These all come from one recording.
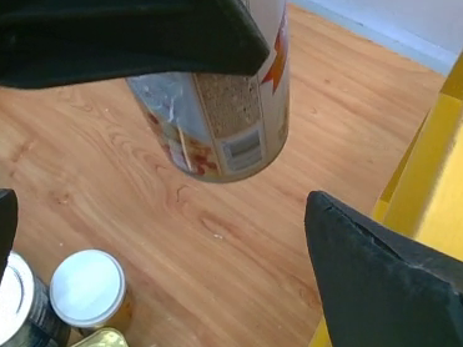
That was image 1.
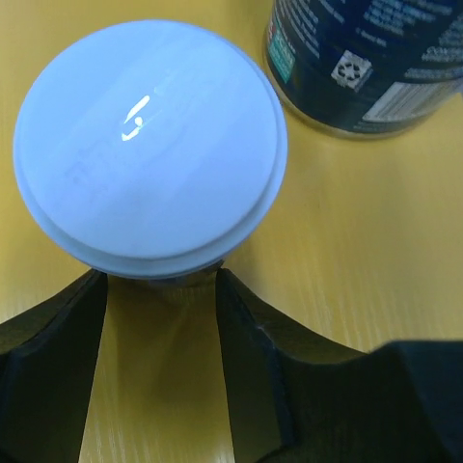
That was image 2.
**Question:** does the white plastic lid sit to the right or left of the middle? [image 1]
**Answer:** Left

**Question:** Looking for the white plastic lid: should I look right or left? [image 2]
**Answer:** Left

